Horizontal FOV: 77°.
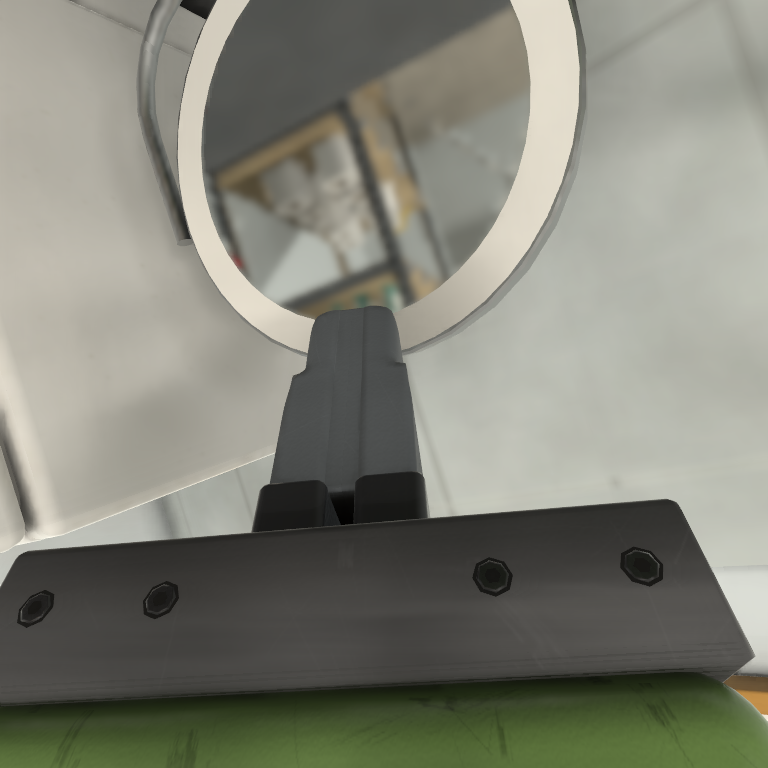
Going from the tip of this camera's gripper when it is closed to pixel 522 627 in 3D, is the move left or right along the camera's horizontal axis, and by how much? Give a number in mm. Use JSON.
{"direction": "right", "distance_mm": 21}

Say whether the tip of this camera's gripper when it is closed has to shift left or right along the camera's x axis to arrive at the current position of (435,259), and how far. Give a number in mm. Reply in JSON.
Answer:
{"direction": "right", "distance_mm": 23}

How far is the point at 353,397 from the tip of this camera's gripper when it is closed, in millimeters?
36

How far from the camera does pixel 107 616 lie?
6.3cm

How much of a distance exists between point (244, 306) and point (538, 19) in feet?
0.474

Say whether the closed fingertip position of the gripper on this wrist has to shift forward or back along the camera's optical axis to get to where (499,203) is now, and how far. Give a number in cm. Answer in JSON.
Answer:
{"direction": "forward", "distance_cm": 2.6}

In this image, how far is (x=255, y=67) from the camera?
0.622 feet

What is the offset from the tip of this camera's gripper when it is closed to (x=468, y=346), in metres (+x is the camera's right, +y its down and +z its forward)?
(0.080, -0.028, 0.298)

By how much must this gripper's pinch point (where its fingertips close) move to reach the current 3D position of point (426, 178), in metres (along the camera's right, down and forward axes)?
(0.020, -0.065, 0.035)

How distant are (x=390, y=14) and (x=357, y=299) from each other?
96 millimetres

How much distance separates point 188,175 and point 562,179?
0.511ft

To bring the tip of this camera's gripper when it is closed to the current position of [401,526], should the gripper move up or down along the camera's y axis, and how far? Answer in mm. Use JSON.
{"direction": "down", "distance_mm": 25}

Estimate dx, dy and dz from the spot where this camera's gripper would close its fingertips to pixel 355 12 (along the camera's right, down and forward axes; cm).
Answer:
(-0.5, -12.5, 3.9)

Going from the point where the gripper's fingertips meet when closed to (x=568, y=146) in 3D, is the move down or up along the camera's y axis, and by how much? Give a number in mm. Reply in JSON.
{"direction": "up", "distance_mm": 67}

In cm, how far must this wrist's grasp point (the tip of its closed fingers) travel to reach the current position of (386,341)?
2.6

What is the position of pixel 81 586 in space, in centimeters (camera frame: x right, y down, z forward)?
(-4.2, 2.8, 6.7)

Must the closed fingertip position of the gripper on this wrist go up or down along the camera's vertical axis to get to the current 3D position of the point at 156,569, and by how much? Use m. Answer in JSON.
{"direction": "down", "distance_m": 0.031}

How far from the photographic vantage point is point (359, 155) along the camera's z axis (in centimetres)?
17.6

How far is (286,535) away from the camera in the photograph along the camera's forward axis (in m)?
0.068

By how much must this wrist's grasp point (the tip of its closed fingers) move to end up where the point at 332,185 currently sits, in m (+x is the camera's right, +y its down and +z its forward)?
(-0.014, -0.069, 0.051)
